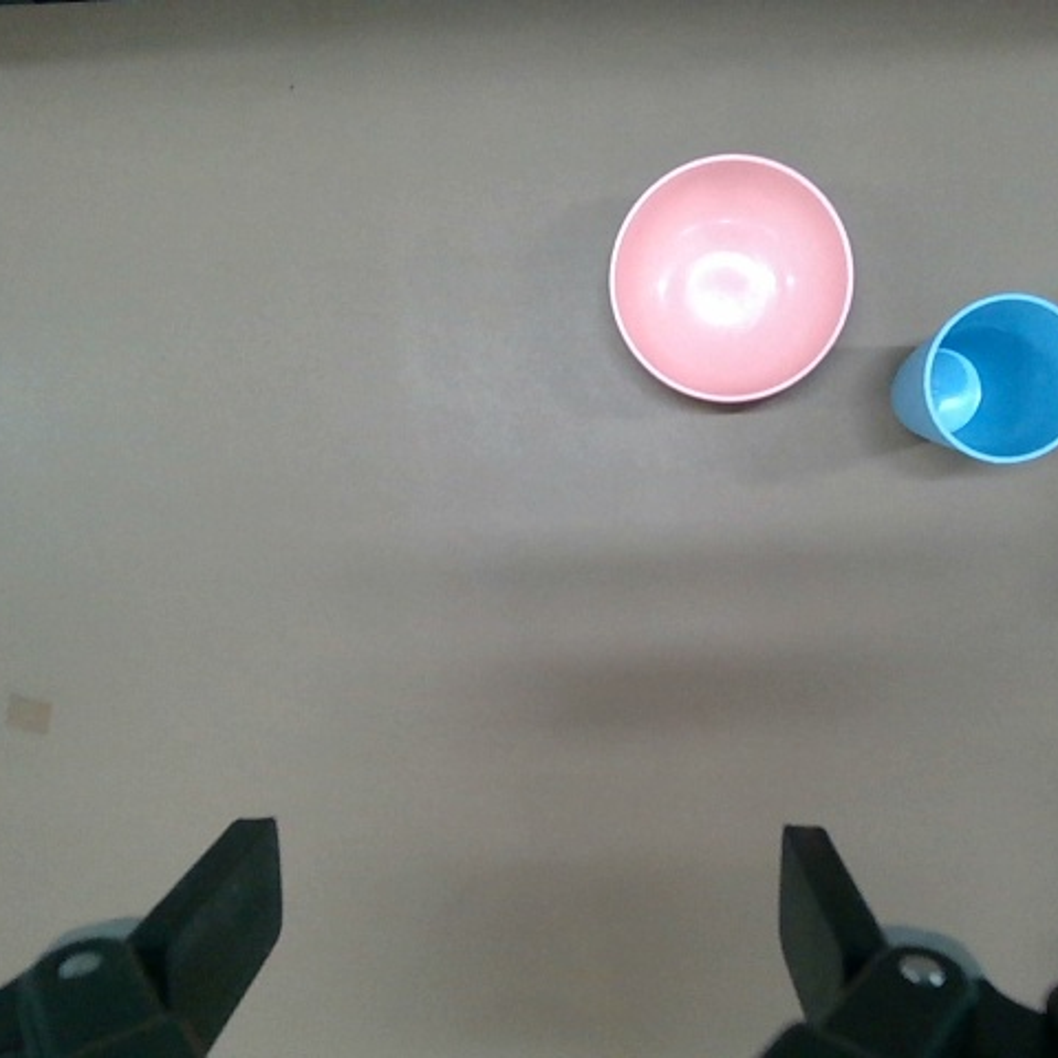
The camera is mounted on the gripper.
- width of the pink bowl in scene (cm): 13.3
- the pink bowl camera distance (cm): 50.4
